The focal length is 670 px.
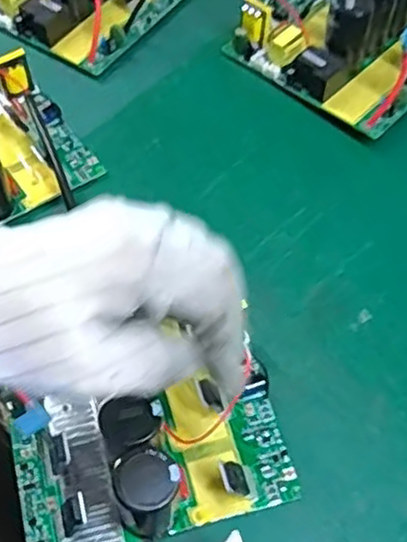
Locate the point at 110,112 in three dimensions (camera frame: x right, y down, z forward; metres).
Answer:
(-0.066, -0.112, 0.486)

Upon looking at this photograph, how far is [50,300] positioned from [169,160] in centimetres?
25.2

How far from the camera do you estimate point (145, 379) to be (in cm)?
23.6

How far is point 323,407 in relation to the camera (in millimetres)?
364

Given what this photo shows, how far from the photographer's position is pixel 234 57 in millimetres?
510

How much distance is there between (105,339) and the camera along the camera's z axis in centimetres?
22.9

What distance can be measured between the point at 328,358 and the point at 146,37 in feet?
0.988

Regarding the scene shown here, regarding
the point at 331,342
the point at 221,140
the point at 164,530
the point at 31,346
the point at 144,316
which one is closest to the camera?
the point at 31,346

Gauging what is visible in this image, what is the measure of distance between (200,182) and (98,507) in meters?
0.221

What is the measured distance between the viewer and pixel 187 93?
0.496 m

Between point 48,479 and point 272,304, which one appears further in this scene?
point 272,304

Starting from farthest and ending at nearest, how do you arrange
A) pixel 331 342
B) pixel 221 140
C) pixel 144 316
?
pixel 221 140, pixel 331 342, pixel 144 316

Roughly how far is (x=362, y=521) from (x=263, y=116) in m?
0.285

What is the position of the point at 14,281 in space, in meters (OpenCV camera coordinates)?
(-0.064, 0.004, 0.227)

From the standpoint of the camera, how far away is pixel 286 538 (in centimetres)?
32.5

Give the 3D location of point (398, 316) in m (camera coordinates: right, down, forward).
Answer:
(0.116, 0.027, 0.398)

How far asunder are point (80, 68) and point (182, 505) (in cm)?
33.3

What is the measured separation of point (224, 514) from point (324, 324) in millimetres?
127

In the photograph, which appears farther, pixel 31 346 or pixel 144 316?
pixel 144 316

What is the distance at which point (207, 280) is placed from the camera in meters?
0.250

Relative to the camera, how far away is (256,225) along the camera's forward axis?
433 millimetres

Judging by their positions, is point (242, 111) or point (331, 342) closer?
point (331, 342)

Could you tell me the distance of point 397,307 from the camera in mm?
402
